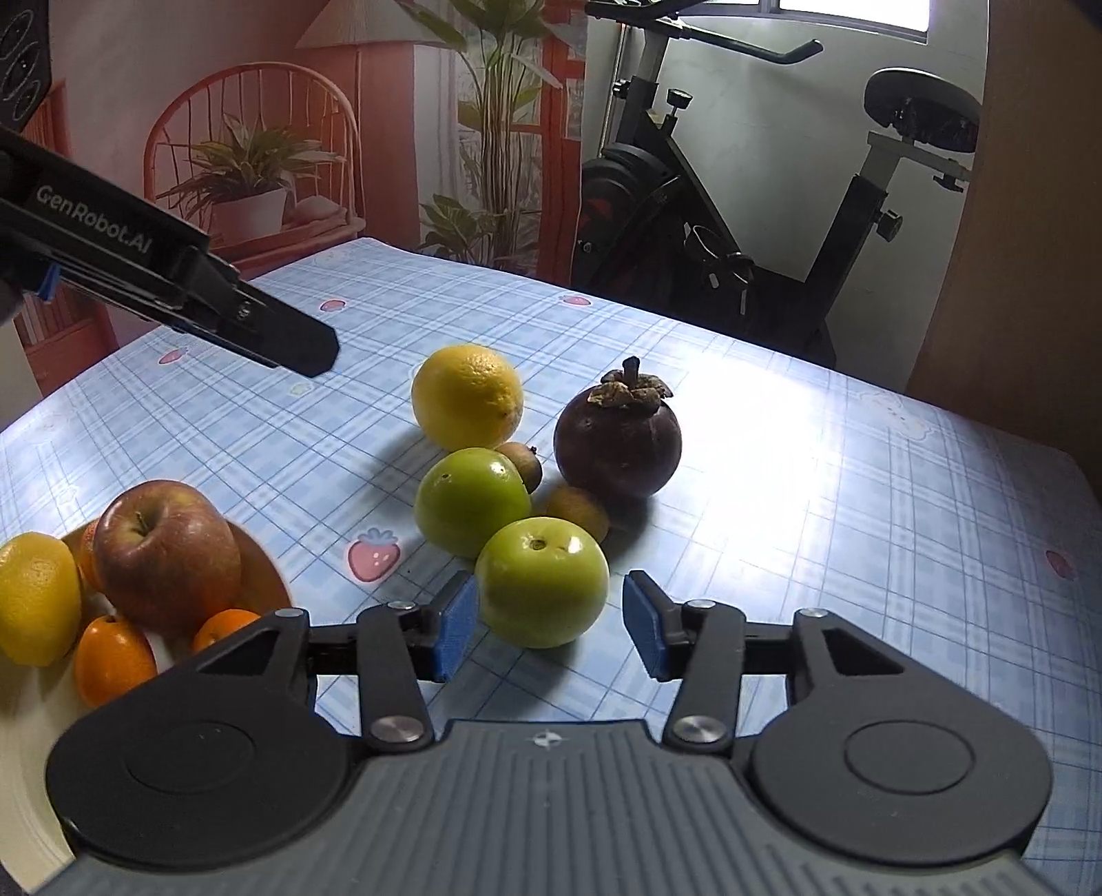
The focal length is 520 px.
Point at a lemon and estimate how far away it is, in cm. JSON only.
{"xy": [468, 396], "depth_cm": 23.8}
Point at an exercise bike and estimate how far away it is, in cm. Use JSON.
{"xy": [656, 244], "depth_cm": 105.5}
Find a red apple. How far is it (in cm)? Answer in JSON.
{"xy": [166, 555], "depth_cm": 13.7}
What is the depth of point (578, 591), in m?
0.164
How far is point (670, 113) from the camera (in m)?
0.899
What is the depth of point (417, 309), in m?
0.420
